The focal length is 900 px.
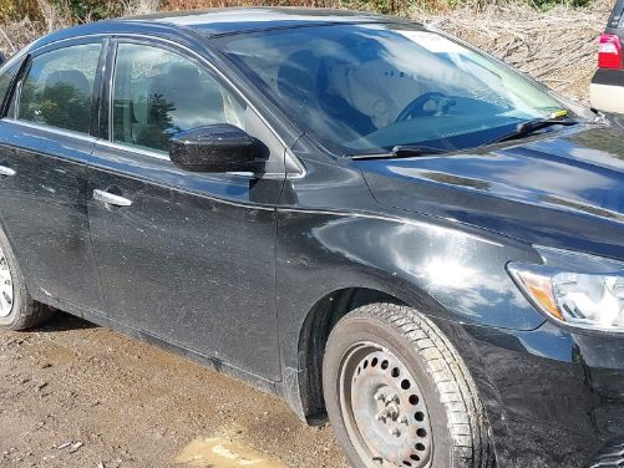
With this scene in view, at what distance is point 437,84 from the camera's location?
12.6 ft

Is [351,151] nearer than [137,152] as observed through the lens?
Yes

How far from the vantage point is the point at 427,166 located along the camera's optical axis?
318 centimetres

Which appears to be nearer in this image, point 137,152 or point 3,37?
point 137,152

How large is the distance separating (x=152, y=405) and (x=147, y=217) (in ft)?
3.11

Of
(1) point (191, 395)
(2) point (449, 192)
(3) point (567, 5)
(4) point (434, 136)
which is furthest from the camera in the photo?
(3) point (567, 5)

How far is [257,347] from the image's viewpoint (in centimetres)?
350

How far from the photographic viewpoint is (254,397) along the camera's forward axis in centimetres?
421

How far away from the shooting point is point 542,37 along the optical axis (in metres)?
13.5

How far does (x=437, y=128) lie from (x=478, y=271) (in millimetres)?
1007

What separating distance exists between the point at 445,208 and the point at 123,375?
236 cm

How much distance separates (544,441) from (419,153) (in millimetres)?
1187

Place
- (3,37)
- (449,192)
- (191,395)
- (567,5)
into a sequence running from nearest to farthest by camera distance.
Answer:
(449,192)
(191,395)
(567,5)
(3,37)

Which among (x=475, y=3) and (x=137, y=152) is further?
(x=475, y=3)

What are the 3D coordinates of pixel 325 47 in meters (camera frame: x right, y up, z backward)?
(0.06, 0.78, -3.84)

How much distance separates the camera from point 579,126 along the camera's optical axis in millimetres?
3821

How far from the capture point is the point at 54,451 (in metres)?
3.86

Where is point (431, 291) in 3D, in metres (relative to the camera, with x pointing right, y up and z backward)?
(0.37, -0.18, -2.77)

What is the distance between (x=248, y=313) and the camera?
3.49 metres

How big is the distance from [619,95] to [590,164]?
5642 millimetres

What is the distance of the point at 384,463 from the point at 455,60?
1.92 meters

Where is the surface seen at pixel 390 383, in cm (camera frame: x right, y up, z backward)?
(27, -52, -305)

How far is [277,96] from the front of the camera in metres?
3.50
